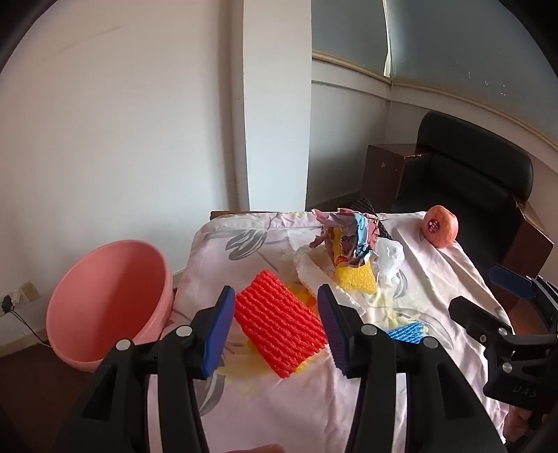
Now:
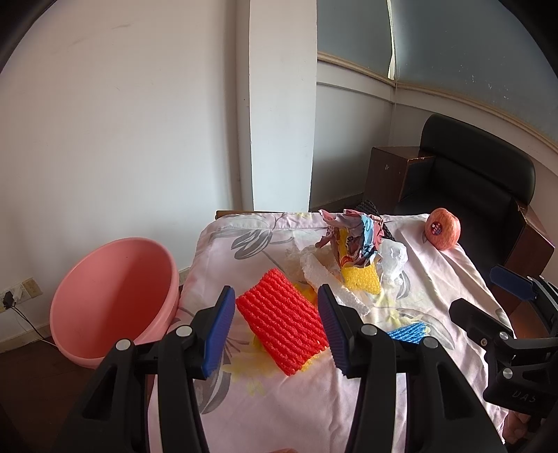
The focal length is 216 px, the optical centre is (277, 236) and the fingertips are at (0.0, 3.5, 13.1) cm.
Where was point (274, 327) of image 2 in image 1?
[267, 329]
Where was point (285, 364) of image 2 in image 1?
[278, 366]
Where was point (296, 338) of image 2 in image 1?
[290, 340]
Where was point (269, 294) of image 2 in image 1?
[261, 296]
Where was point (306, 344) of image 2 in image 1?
[299, 346]
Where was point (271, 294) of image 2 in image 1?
[264, 296]
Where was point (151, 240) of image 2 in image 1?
[146, 242]
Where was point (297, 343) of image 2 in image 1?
[291, 345]
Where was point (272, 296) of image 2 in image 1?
[264, 298]
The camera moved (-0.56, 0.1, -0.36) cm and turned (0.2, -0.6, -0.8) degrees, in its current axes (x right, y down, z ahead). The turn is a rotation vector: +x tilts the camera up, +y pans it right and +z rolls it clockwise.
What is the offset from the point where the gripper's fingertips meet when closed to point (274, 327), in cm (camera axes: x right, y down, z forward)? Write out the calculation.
In image 1: (267, 329)
Lens distortion: small
Without the rotation = (267, 329) rotated by (-0.2, 0.6, 0.8) degrees = (268, 330)
Disparity in x = 268 - 274 = -6 px, too small to triangulate
Depth: about 16.9 cm
Right of the camera: about -0.3 cm
Down from the camera: about 7.6 cm
From the fingertips = (right, down, depth) - fingertips = (-0.3, 7.6, 16.9) - (0.0, 3.5, 13.1) = (-0.3, 4.1, 3.8) cm
Between the fingers? no
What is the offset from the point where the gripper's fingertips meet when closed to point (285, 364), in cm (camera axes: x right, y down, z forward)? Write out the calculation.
In image 1: (278, 366)
Lens distortion: too large to triangulate
Depth: about 16.2 cm
Right of the camera: about 0.6 cm
Down from the camera: about 11.0 cm
From the fingertips = (right, down, depth) - fingertips = (0.6, 11.0, 16.2) - (0.0, 3.5, 13.1) = (0.6, 7.5, 3.1) cm
Between the fingers? no
